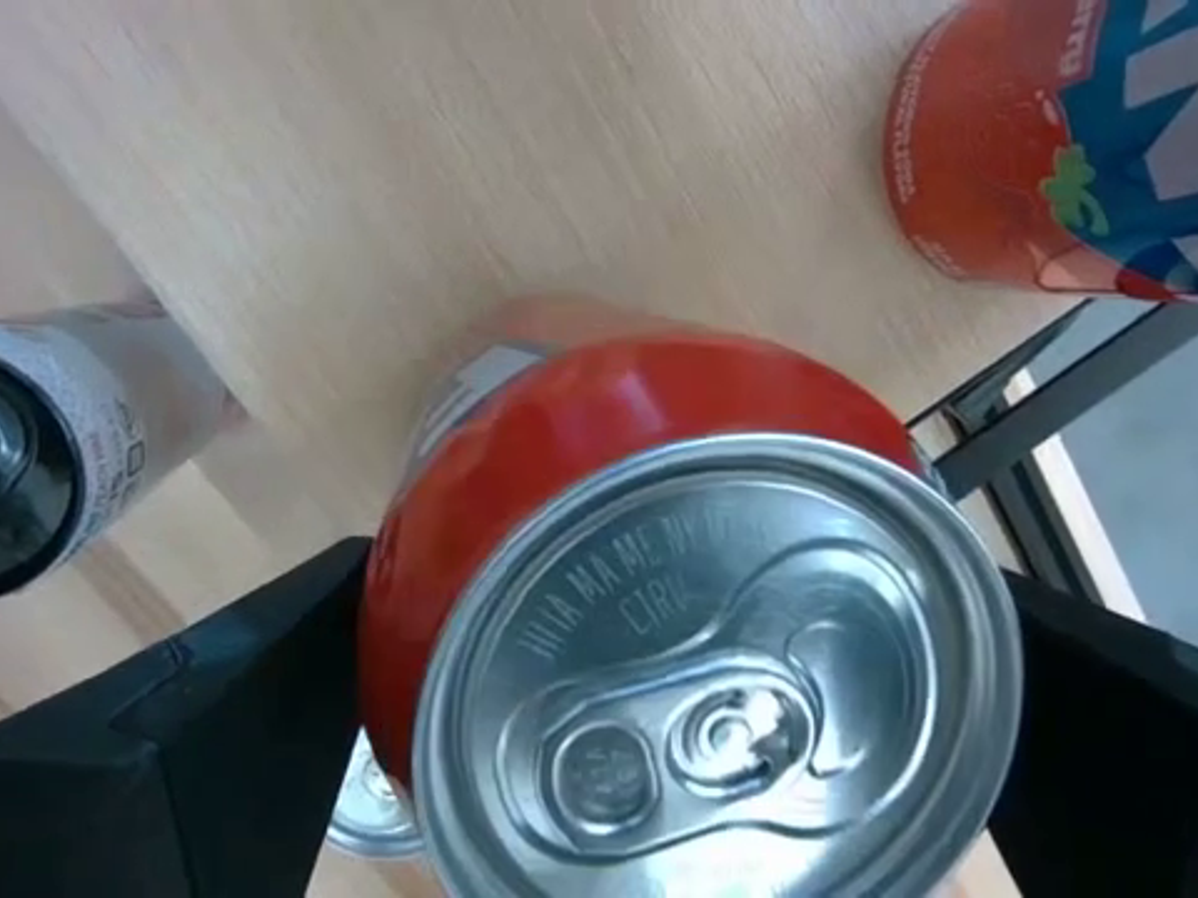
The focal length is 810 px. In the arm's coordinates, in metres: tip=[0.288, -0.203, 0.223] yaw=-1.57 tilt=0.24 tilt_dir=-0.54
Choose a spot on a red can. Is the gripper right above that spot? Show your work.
Red can: pixel (725, 674)
Going straight down, the gripper lands at: (659, 579)
Error right in the image ~ -0.002 m
Error up in the image ~ 0.002 m
Image right, in the arm's axes = (cos(yaw), sin(yaw)) = (cos(-1.57), sin(-1.57)) = (0.001, -1.000)
Image up, in the arm's axes = (-sin(yaw), cos(yaw)) = (1.000, 0.001)
Move = error right * image right + error up * image up = -0.002 * (0.001, -1.000) + 0.002 * (1.000, 0.001) = (0.002, 0.002) m
New position = tip + move = (0.288, -0.203) + (0.002, 0.002) = (0.290, -0.201) m
Distance to move = sqrt(0.002**2 + 0.002**2) = 0.003 m
Lined up (within 0.02 m)? 0.003 < 0.02, so yes
